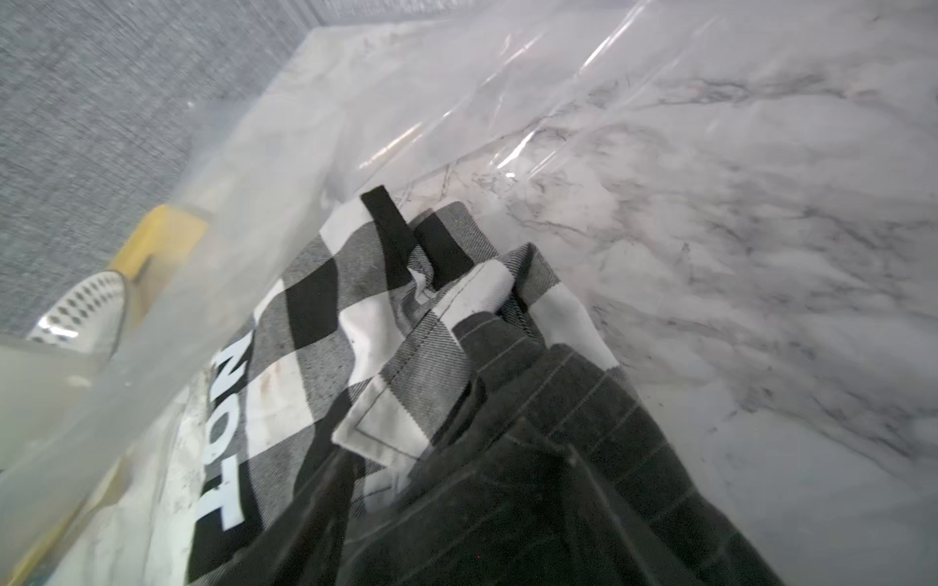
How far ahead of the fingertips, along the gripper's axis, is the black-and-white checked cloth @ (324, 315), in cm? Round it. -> 8 cm
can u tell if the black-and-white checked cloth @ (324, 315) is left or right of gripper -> left
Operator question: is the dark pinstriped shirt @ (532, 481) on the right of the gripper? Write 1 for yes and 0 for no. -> 1
